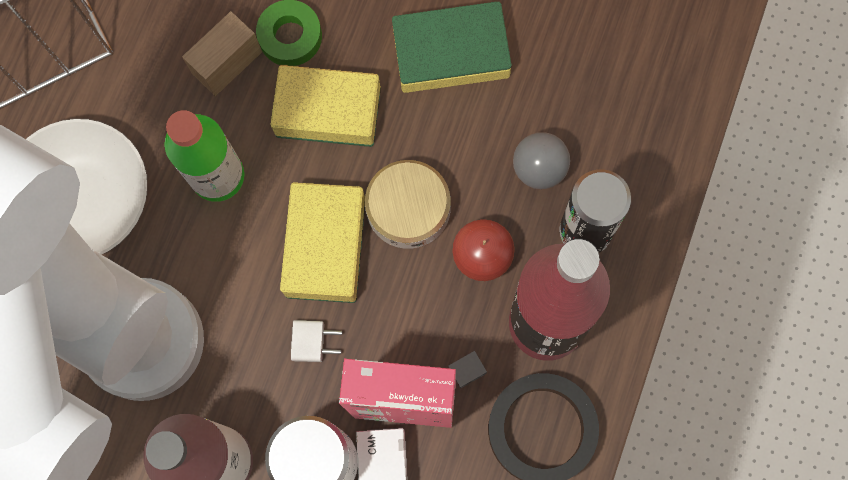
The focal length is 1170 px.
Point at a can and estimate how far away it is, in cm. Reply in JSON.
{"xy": [408, 204], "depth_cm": 115.7}
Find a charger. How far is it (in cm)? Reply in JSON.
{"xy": [310, 341], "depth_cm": 114.8}
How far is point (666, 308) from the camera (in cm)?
116.3
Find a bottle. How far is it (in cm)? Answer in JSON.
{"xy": [196, 451], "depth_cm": 95.9}
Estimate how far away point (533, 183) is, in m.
1.157
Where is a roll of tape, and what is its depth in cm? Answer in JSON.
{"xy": [282, 17], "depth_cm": 122.4}
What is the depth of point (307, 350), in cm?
114.6
